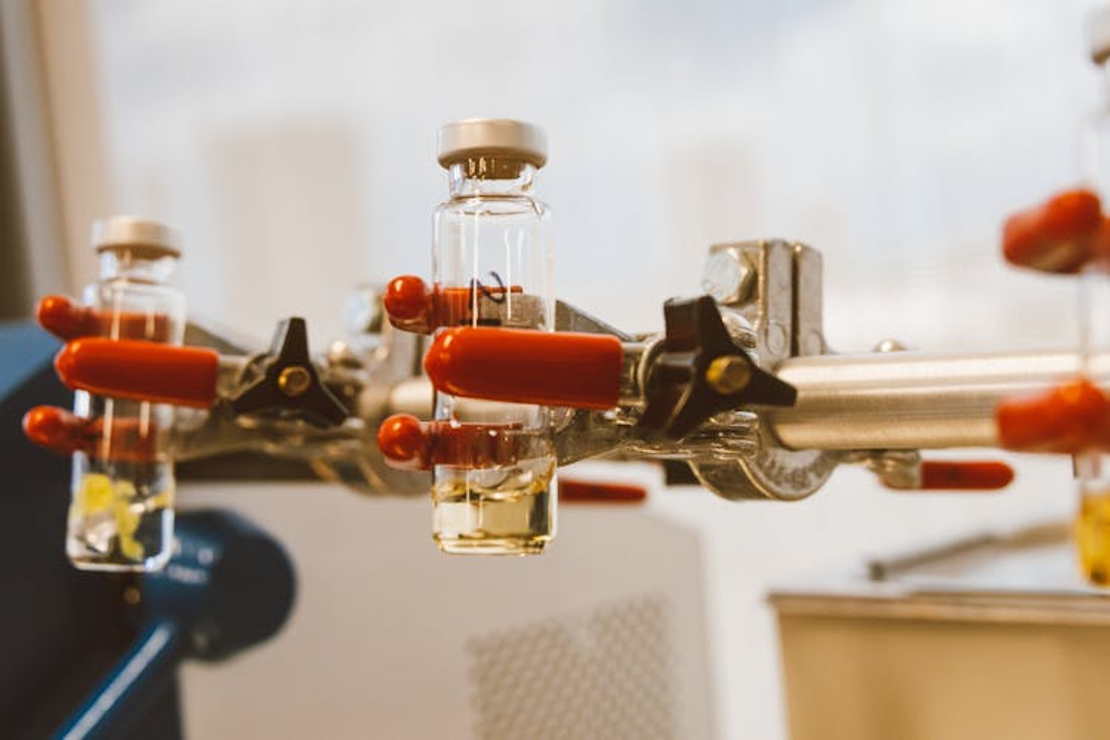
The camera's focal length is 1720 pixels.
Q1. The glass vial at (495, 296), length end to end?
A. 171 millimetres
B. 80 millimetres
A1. B. 80 millimetres

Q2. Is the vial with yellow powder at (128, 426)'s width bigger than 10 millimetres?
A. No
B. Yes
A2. B. Yes

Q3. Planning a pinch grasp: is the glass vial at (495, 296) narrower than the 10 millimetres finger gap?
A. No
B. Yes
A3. A. No

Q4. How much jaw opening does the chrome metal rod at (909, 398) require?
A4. 16 millimetres.

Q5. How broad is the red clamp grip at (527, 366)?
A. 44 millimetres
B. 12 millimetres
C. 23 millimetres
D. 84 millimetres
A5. B. 12 millimetres

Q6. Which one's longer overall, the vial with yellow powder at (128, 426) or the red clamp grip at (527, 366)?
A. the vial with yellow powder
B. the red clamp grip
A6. A. the vial with yellow powder

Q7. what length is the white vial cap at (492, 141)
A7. 19 millimetres.

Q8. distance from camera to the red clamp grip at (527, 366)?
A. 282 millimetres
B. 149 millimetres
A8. A. 282 millimetres

